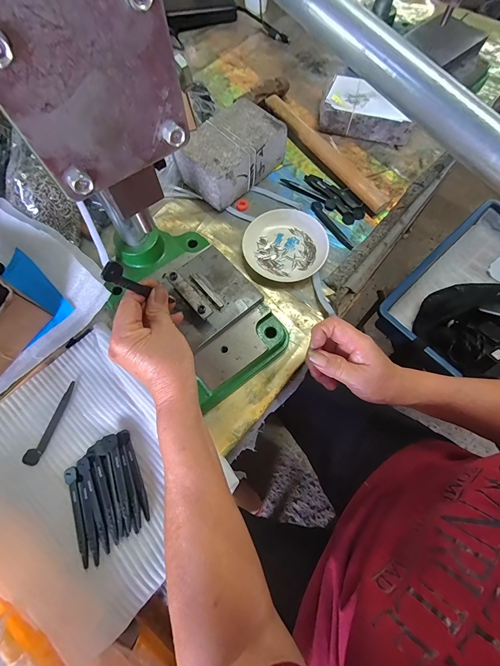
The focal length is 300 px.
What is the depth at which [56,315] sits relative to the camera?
1.276 feet

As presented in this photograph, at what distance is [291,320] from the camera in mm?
408

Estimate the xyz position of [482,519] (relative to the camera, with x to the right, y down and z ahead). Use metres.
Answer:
(0.166, 0.133, 0.217)

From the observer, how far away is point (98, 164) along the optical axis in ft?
0.50

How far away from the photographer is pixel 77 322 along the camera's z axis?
0.39m

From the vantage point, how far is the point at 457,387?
1.014 ft

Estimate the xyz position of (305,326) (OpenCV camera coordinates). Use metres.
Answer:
(0.073, -0.009, 0.400)

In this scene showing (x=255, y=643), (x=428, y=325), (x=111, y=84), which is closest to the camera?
(x=111, y=84)

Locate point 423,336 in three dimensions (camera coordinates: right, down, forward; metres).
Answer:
(0.316, 0.006, 0.552)

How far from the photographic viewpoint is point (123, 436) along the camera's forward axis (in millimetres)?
346

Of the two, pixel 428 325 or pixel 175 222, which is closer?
pixel 175 222

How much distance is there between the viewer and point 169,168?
46.2 cm

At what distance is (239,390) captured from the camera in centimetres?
37.3

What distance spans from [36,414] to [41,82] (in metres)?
0.36

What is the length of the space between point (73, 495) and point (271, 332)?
28.3 centimetres

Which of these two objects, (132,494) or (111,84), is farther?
(132,494)

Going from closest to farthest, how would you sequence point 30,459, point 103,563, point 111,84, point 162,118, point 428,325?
point 111,84 < point 162,118 < point 103,563 < point 30,459 < point 428,325

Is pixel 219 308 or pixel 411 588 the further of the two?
pixel 219 308

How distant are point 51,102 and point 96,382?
1.014 feet

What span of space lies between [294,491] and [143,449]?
593mm

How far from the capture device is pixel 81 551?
12.15 inches

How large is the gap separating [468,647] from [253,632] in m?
0.13
